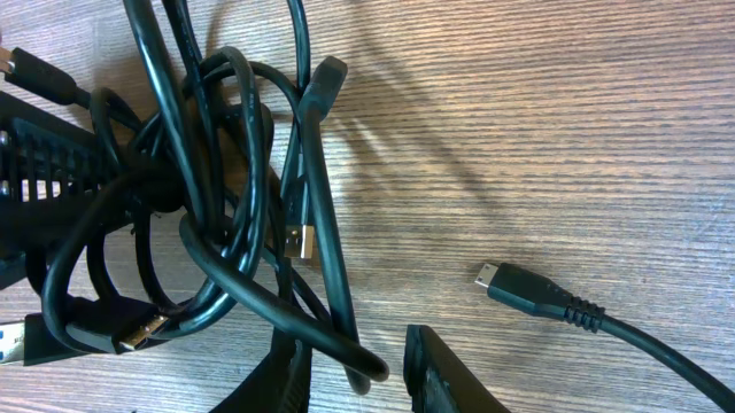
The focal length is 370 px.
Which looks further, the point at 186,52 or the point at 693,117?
the point at 186,52

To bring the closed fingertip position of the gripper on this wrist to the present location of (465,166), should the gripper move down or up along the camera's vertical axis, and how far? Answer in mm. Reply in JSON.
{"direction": "up", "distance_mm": 51}

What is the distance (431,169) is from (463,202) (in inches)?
0.78

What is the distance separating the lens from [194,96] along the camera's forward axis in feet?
0.576

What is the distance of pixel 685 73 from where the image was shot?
0.138 meters

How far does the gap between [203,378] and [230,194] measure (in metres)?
0.096

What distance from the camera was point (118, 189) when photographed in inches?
5.60

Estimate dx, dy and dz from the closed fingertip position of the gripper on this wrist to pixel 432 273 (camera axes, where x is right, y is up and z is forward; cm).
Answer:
(3.0, 0.5, 6.7)

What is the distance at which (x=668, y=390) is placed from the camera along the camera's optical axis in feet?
0.461

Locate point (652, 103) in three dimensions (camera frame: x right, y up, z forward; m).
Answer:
(0.110, 0.039, 0.140)

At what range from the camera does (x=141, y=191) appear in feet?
0.512

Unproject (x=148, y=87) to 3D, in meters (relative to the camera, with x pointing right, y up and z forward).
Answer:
(-0.114, 0.063, 0.196)

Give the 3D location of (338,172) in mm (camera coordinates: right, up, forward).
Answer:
(-12, 15, 171)

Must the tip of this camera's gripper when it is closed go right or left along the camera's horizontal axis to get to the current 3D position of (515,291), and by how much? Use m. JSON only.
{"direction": "right", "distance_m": 0.059}

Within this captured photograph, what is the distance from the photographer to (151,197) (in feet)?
0.526

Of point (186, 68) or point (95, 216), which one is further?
point (186, 68)

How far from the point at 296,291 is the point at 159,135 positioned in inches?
3.84

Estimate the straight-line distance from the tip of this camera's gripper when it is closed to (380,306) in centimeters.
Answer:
7.3

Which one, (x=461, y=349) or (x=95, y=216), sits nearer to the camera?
(x=95, y=216)

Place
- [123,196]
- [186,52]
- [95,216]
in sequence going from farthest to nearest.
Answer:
[186,52]
[123,196]
[95,216]

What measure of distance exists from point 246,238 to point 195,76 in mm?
105

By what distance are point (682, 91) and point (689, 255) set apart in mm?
62

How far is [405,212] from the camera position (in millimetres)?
164

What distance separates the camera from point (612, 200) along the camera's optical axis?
0.144 m

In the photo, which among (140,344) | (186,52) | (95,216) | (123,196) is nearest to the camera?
(140,344)

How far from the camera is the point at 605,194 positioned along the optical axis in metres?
0.145

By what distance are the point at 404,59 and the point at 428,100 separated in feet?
0.071
